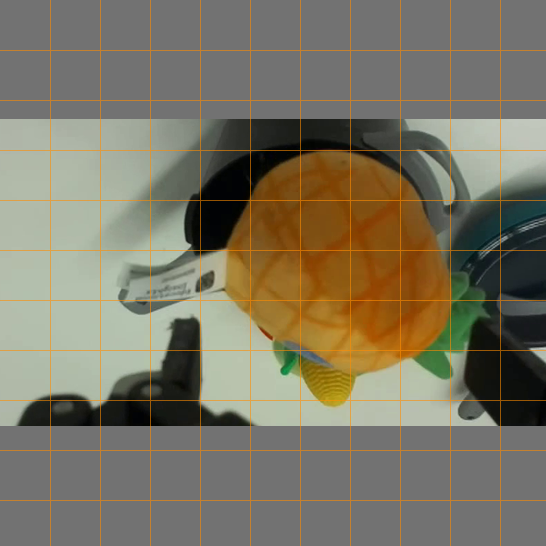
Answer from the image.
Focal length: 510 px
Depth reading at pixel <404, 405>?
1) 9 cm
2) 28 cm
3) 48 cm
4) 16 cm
3
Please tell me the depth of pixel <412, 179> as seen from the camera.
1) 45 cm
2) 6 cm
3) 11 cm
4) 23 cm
4
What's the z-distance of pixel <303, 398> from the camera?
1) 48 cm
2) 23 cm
1
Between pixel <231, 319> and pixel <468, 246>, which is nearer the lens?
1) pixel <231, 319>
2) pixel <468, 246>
2
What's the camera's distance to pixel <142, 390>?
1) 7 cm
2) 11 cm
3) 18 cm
2
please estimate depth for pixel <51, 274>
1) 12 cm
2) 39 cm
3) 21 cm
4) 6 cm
2
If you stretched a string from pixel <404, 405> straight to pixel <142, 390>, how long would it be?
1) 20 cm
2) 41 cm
2
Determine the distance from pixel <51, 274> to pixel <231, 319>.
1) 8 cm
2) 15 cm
2
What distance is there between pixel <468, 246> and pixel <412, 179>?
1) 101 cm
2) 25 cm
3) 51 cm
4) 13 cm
4
